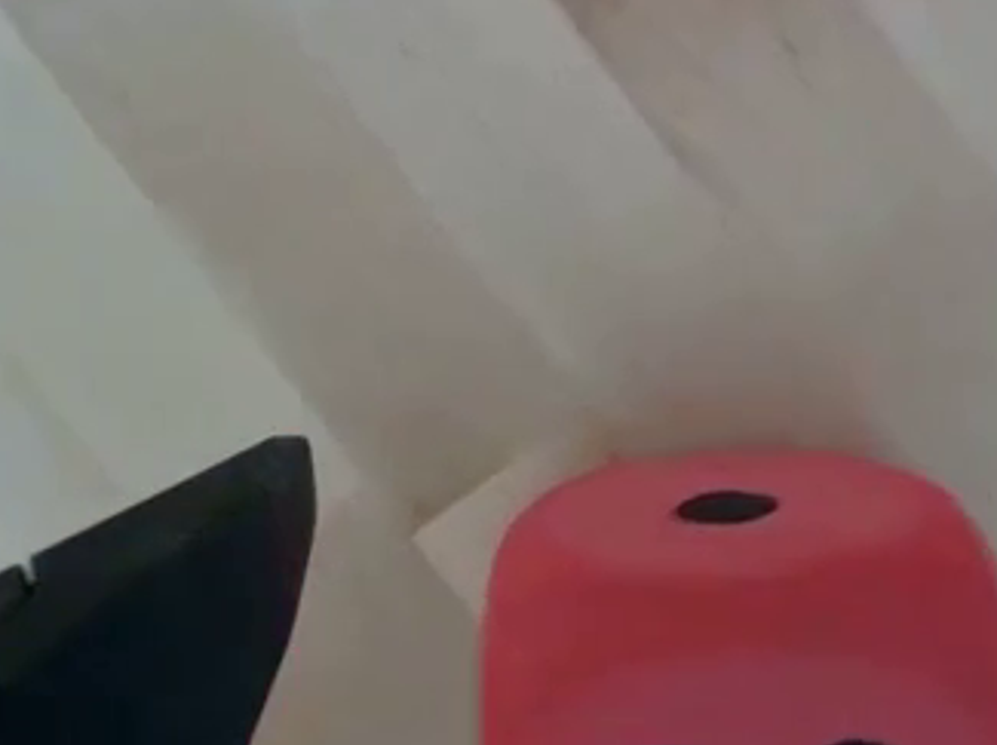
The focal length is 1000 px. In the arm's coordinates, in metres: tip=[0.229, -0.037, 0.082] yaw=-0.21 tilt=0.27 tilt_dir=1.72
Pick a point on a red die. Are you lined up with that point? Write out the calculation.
Red die: pixel (765, 654)
Where the gripper would land: (689, 352)
Gap right in the picture: about 0.010 m
Gap up in the picture: about -0.027 m
Picture right, in the arm's axes = (cos(yaw), sin(yaw)) = (cos(-0.21), sin(-0.21)) = (0.978, -0.208)
Picture up, in the arm's axes = (-sin(yaw), cos(yaw)) = (0.208, 0.978)
Move = gap right * picture right + gap up * picture up = 0.010 * (0.978, -0.208) + (-0.027) * (0.208, 0.978) = (0.004, -0.028) m
Goal = tip + move = (0.229, -0.037) + (0.004, -0.028) = (0.233, -0.065) m
Distance to move = sqrt(0.004^2 + (-0.028)^2) = 0.028 m
Lined up (within 0.02 m)? 0.028 >= 0.02, so no
